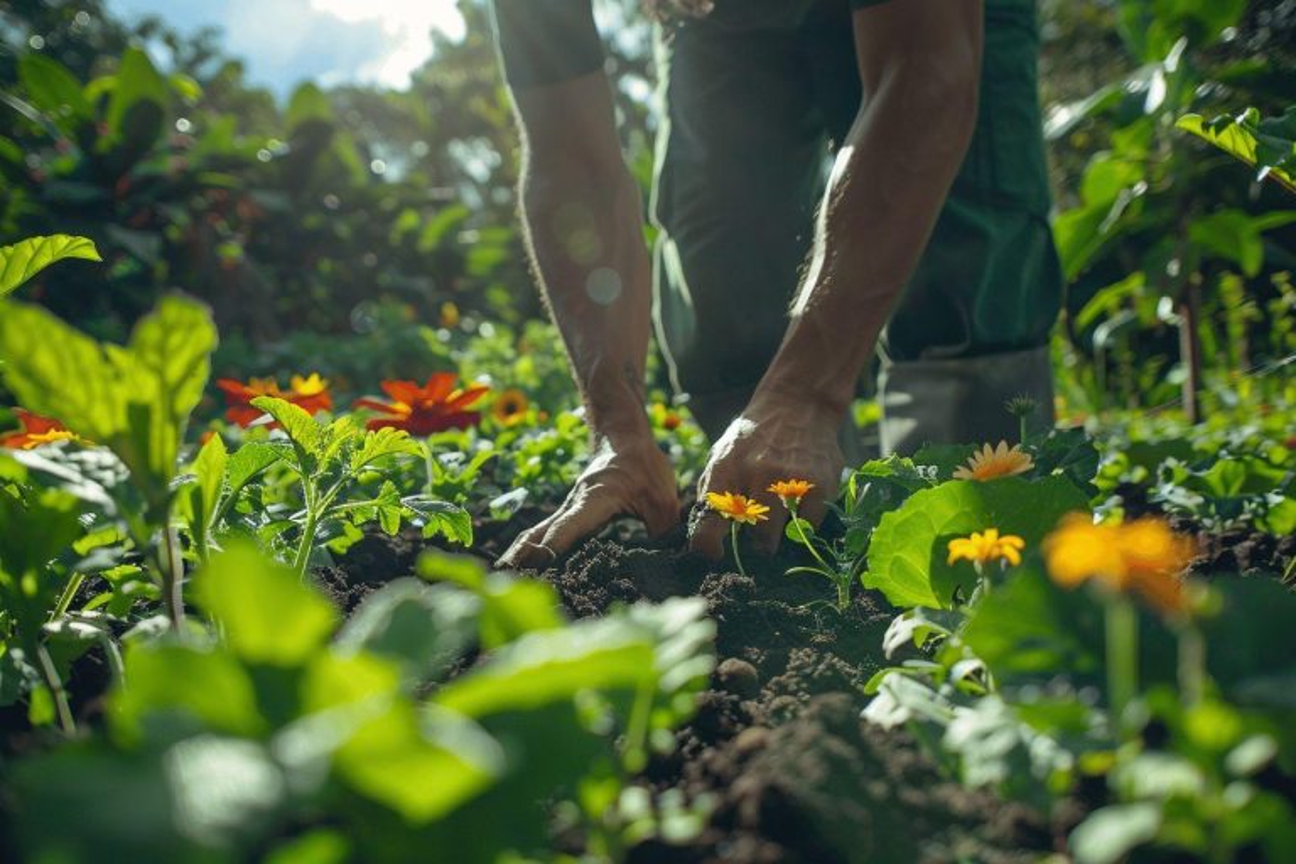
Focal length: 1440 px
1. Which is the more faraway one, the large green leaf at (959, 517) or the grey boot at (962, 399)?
grey boot
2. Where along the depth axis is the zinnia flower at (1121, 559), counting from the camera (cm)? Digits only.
57.9
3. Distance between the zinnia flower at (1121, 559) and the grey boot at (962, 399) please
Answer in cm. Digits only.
86.6
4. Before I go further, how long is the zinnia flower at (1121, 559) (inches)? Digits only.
2.3
